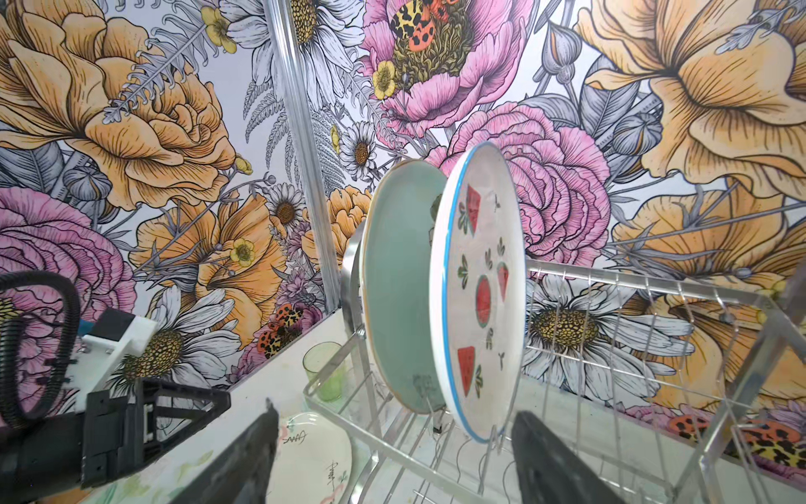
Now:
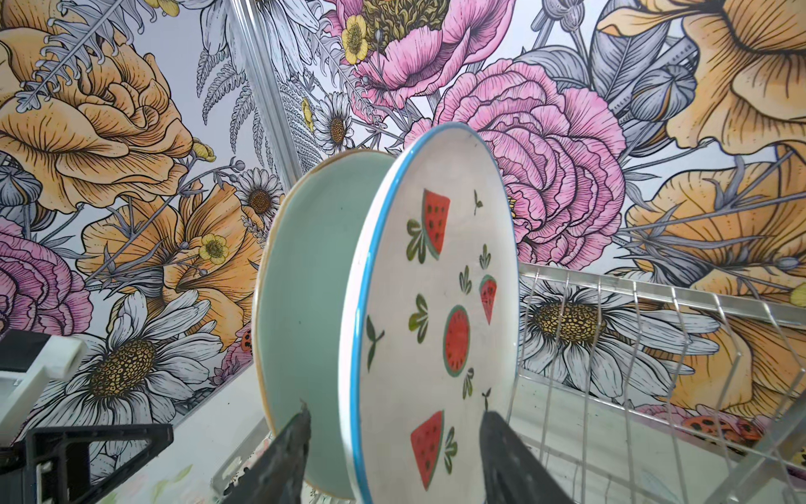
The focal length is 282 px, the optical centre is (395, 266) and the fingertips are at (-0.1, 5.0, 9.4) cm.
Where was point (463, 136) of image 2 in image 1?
[493, 152]
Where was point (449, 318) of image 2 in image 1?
[479, 281]
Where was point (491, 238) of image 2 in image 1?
[506, 233]
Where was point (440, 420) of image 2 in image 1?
[473, 353]
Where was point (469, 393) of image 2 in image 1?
[490, 347]
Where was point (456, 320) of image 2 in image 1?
[483, 286]
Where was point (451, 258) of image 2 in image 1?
[480, 239]
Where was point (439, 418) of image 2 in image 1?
[472, 352]
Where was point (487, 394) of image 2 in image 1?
[502, 356]
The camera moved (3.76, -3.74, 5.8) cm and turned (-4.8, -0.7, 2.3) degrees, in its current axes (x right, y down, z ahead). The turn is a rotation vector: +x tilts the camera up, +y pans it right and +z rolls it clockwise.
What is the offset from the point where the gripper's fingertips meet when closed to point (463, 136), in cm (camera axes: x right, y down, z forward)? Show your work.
Match in image 1: (493, 152)
Lens distortion: small
Corrected for the turn = (493, 152) rotated by (4.8, 0.7, -2.3) degrees = (495, 119)
Shift in x = 495 - 463 = 32 px
Pixels from centre = 495 - 395 = 100 px
Depth = (focal length * move right - pixels from centre * move ahead) / shift = (282 * 3.76 - 100 * 5.8) / 32 = (1060.32 - 580) / 32 = 480.32 / 32 = 15.0 cm
Right of the camera: about 3.7 cm
Down from the camera: about -6.5 cm
Offset = (right, down, depth) - fingertips = (3.7, -6.5, 15.0) - (-0.1, 5.0, 9.4) = (3.8, -11.5, 5.6) cm
Between the fingers? no
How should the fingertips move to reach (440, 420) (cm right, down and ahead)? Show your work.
Match in image 1: (473, 353)
Lens distortion: small
Corrected for the turn = (473, 353) rotated by (4.8, 0.7, -2.3) degrees = (478, 325)
Shift in y = 325 - 420 = -95 px
Pixels from centre = 325 - 266 = 59 px
Depth = (focal length * move down - pixels from centre * move ahead) / shift = (282 * (-3.74) - 59 * 5.8) / (-95) = (-1054.68 - 342.2) / (-95) = -1396.88 / (-95) = 14.7 cm
Right of the camera: about 2.4 cm
Down from the camera: about 7.5 cm
Offset = (right, down, depth) - fingertips = (2.4, 7.5, 14.7) - (-0.1, 5.0, 9.4) = (2.5, 2.5, 5.3) cm
Between the fingers? no
